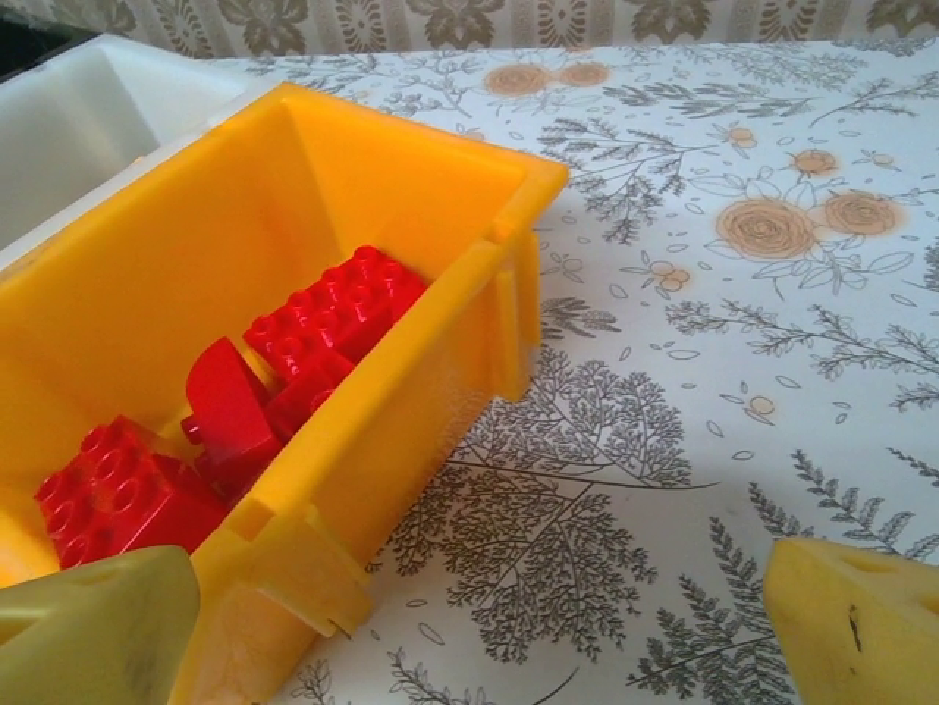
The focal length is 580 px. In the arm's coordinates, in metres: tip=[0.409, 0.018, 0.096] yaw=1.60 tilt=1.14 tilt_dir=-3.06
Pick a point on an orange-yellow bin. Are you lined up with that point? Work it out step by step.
Orange-yellow bin: pixel (308, 176)
Going straight down, the gripper lands at: (511, 672)
Gap right in the picture ≈ -0.066 m
Gap up in the picture ≈ 0.161 m
Picture right, in the arm's axes = (cos(yaw), sin(yaw)) = (cos(1.60), sin(1.60)) = (-0.029, 1.000)
Picture up, in the arm's axes = (-sin(yaw), cos(yaw)) = (-1.000, -0.029)
Move = gap right * picture right + gap up * picture up = -0.066 * (-0.029, 1.000) + 0.161 * (-1.000, -0.029) = (-0.159, -0.071) m
Goal = tip + move = (0.409, 0.018) + (-0.159, -0.071) = (0.250, -0.053) m
Distance to move = sqrt((-0.159)^2 + (-0.071)^2) = 0.174 m
Lined up (within 0.02 m)? 0.174 >= 0.02, so no
